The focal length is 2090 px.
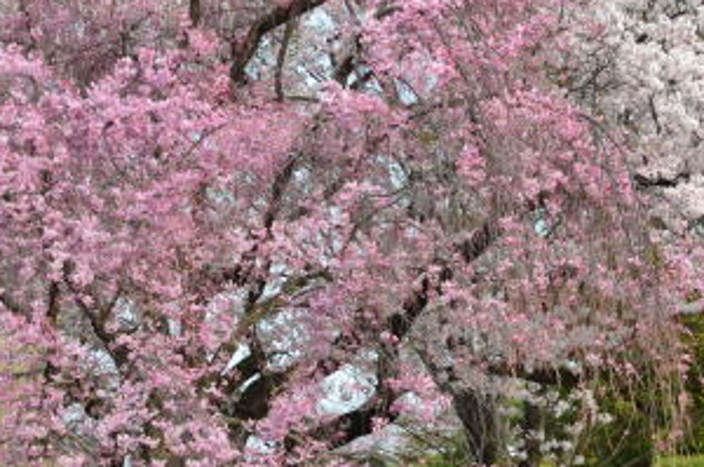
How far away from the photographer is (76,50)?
56.9 ft

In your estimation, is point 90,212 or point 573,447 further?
point 573,447

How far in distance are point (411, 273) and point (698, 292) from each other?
18.1ft

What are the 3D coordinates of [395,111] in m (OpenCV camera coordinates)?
(0.36, -1.00, 17.13)

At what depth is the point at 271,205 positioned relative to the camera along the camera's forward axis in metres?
17.2

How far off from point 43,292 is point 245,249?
62.9 inches

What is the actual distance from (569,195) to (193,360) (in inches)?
153

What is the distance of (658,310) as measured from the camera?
59.9 ft

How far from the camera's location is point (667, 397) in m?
17.7

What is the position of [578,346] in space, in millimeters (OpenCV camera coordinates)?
(2025, 1007, 18674)

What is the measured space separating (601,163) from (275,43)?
3.24 meters

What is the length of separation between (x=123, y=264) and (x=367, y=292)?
7.03 feet

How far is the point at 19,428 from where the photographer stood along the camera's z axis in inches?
614

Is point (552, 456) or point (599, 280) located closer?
point (599, 280)

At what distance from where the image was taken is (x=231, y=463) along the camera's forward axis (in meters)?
16.0

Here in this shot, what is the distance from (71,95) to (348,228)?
99.9 inches

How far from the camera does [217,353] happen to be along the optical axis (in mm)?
16276

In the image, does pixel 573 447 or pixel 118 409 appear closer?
pixel 118 409

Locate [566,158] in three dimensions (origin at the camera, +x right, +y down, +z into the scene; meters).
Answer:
(1.81, -0.63, 17.59)

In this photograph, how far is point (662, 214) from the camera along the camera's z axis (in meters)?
21.4

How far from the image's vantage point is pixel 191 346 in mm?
15878

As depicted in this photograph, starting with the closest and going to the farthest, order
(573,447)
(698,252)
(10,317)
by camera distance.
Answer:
1. (10,317)
2. (698,252)
3. (573,447)

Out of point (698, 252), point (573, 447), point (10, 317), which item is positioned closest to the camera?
point (10, 317)
